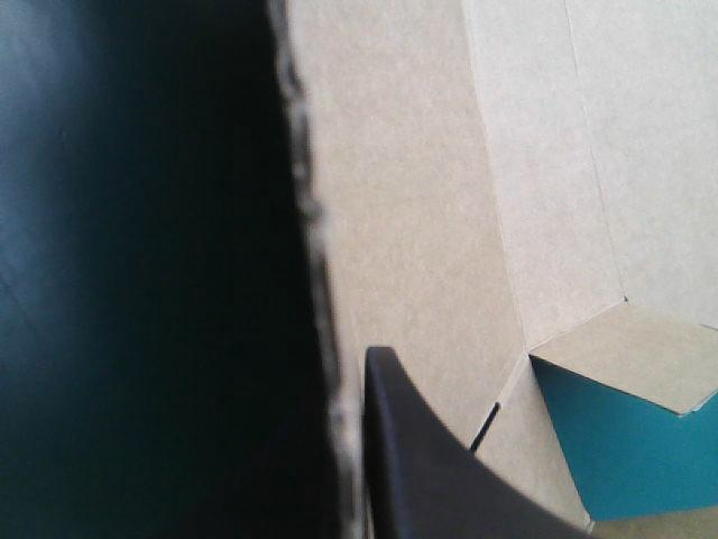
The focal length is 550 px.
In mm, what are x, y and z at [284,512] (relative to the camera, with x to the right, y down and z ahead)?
(-8, 31, 63)

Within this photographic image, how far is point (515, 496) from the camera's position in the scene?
2.61 inches

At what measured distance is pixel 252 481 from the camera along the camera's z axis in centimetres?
7.1

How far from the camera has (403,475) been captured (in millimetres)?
71

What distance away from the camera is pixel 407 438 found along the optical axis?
80mm

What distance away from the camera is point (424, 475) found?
0.071 m

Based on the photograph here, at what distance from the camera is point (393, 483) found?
7.0cm

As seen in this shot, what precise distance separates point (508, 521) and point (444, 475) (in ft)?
0.040

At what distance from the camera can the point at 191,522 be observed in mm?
60

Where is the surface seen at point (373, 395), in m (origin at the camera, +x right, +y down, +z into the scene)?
(0.003, 0.026, 0.095)

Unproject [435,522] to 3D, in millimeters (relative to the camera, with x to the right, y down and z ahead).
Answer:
(9, 30, 60)

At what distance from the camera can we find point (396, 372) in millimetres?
101

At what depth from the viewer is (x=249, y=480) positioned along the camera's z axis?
0.071 m
